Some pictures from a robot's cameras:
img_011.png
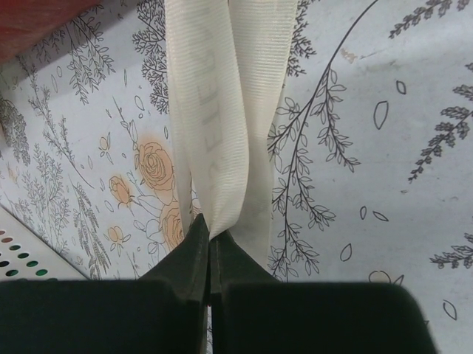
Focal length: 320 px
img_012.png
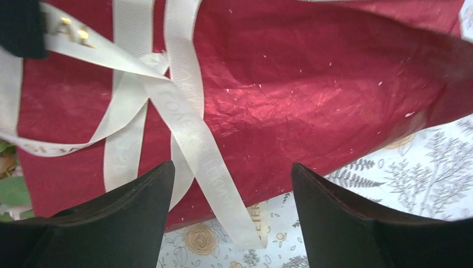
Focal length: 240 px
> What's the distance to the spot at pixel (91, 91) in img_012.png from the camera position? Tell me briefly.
Looks like 17.5 cm.
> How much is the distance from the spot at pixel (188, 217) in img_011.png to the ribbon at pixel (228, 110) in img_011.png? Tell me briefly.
Somewhere around 6.2 cm.
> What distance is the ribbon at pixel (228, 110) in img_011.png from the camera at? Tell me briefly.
Close to 12.0 cm.
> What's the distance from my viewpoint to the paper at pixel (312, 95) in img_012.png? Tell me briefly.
It's roughly 18.1 cm from the lens.
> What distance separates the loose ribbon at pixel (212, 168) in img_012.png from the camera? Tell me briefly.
It's roughly 18.2 cm from the lens.
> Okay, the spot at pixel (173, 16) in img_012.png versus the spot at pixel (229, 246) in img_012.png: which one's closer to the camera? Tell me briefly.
the spot at pixel (173, 16) in img_012.png
